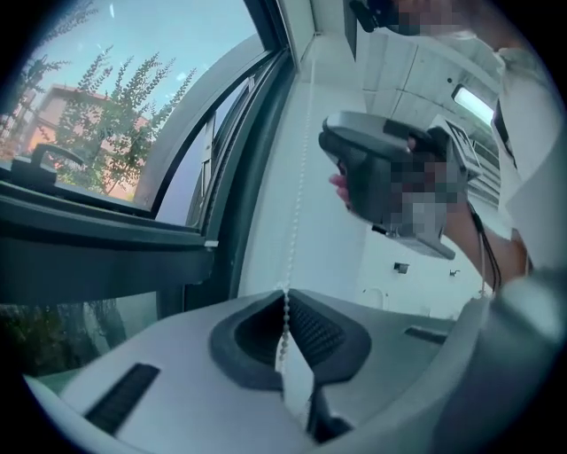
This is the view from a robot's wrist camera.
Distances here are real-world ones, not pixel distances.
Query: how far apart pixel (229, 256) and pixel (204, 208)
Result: 4.0 inches
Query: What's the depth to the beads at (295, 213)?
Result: 10.4 inches
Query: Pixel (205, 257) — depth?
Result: 9.3 inches
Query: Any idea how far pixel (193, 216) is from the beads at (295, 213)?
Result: 9.2 inches
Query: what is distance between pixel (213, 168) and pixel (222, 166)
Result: 0.8 inches
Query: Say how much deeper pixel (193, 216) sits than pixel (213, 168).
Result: 1.8 inches
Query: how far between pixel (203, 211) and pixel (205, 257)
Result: 3.5 inches
